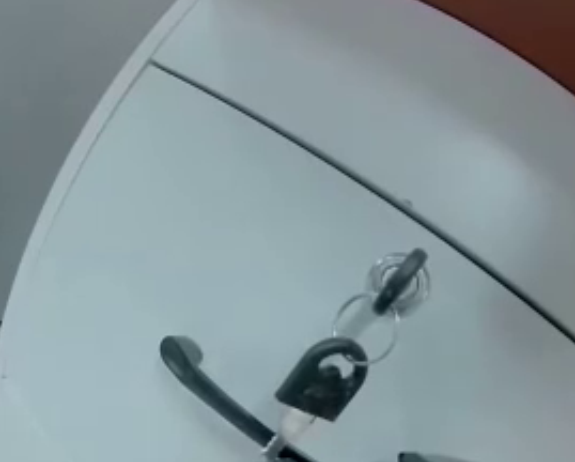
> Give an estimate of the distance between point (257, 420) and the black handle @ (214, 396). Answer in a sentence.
The distance is about 0.019 m.
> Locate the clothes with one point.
I don't see any clothes in this image.
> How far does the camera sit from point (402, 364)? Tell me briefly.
0.096 m, roughly.
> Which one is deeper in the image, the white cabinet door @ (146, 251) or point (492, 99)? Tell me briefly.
The white cabinet door @ (146, 251), by depth.
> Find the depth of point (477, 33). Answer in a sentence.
It's about 0.110 m away.
